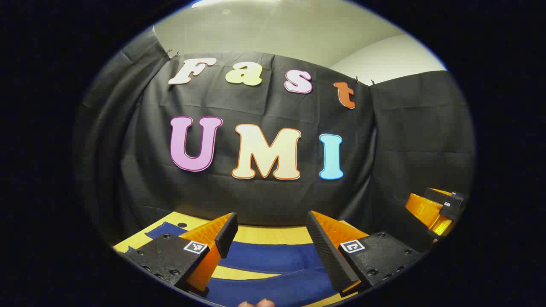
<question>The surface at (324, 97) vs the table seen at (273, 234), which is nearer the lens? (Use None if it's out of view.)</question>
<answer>The table seen at (273, 234).</answer>
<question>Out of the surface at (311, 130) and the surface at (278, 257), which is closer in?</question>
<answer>The surface at (278, 257).</answer>
